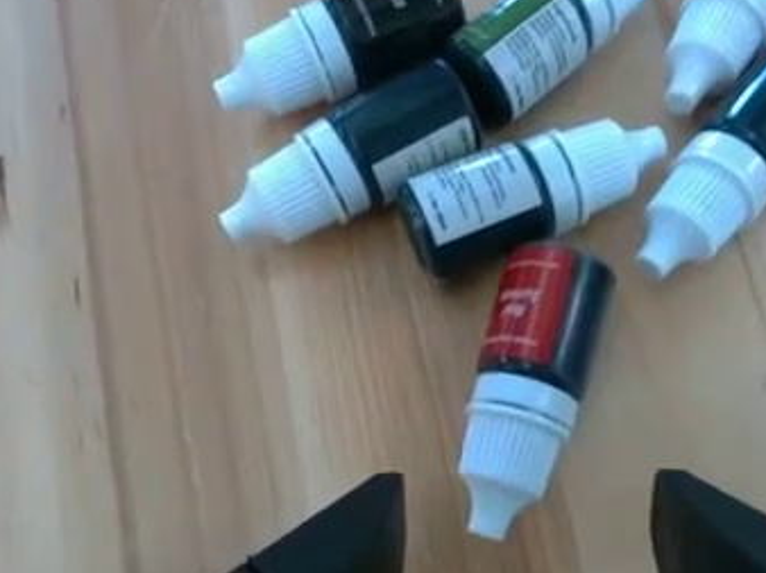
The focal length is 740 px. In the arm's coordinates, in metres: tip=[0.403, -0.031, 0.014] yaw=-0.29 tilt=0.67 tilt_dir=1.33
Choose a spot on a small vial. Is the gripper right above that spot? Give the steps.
Small vial: pixel (520, 193)
Spot straight below the gripper: (532, 515)
Gap right in the image ≈ -0.001 m
Gap up in the image ≈ 0.053 m
Image right, in the arm's axes = (cos(yaw), sin(yaw)) = (cos(-0.29), sin(-0.29)) = (0.958, -0.286)
Image up, in the arm's axes = (-sin(yaw), cos(yaw)) = (0.286, 0.958)
Move = gap right × image right + gap up × image up = -0.001 × (0.958, -0.286) + 0.053 × (0.286, 0.958) = (0.014, 0.051) m
Target = tip + move = (0.403, -0.031) + (0.014, 0.051) = (0.417, 0.020) m
Length of the move = √(0.014² + 0.051²) = 0.053 m
Lined up (within 0.02 m)? 0.053 ≥ 0.02, so no
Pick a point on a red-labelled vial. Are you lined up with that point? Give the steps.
Red-labelled vial: pixel (556, 291)
Spot straight below the gripper: (532, 515)
Gap right in the image ≈ 0.004 m
Gap up in the image ≈ 0.035 m
Image right, in the arm's axes = (cos(yaw), sin(yaw)) = (cos(-0.29), sin(-0.29)) = (0.958, -0.286)
Image up, in the arm's axes = (-sin(yaw), cos(yaw)) = (0.286, 0.958)
Move = gap right × image right + gap up × image up = 0.004 × (0.958, -0.286) + 0.035 × (0.286, 0.958) = (0.014, 0.032) m
Target = tip + move = (0.403, -0.031) + (0.014, 0.032) = (0.417, 0.001) m
Length of the move = √(0.014² + 0.032²) = 0.035 m
Lined up (within 0.02 m)? 0.035 ≥ 0.02, so no
